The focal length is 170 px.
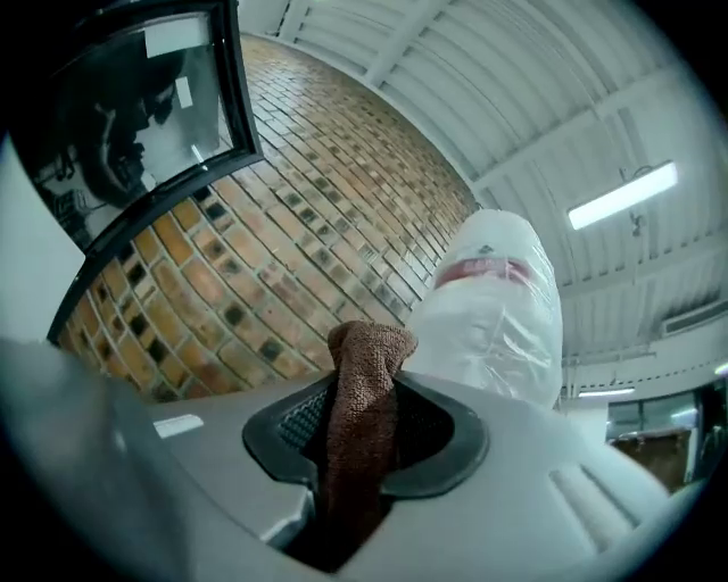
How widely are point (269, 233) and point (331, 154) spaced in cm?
41.5

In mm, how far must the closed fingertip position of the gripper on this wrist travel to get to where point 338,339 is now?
22

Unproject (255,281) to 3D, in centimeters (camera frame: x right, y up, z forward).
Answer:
(-24.4, 1.1, 33.9)

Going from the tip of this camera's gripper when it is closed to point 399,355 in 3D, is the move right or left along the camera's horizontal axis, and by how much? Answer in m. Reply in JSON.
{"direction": "right", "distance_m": 0.027}

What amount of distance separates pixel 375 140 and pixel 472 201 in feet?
2.985

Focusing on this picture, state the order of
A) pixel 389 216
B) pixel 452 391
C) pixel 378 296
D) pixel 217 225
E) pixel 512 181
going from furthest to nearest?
pixel 512 181, pixel 389 216, pixel 378 296, pixel 217 225, pixel 452 391

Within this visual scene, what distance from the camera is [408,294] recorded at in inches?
21.70

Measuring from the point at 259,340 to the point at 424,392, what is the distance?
356mm

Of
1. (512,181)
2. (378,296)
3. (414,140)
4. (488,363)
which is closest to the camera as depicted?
(488,363)

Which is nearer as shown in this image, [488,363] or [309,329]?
[488,363]

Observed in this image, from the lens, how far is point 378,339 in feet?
0.337

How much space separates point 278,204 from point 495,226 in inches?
20.41

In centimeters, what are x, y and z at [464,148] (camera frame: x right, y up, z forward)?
(97.5, 137.1, 129.0)

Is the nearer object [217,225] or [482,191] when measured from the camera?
[217,225]

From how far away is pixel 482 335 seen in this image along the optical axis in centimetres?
15.2

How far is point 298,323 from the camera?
367mm

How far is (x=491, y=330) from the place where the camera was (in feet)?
0.494

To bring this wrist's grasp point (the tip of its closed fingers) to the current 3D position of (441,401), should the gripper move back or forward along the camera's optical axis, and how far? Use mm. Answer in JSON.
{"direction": "back", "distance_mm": 44}

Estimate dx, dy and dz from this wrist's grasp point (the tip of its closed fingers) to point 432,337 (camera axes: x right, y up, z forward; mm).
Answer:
(90, -11, 95)

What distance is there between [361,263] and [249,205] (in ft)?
1.110

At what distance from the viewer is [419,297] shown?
57.3 centimetres

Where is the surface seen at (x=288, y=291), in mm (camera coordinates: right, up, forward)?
(-178, -12, 372)

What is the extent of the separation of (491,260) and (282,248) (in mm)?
432

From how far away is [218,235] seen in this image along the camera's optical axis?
315 mm

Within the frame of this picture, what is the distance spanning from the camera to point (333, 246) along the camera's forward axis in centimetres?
45.7

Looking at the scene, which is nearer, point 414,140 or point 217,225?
point 217,225

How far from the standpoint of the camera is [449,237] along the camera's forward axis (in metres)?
0.786
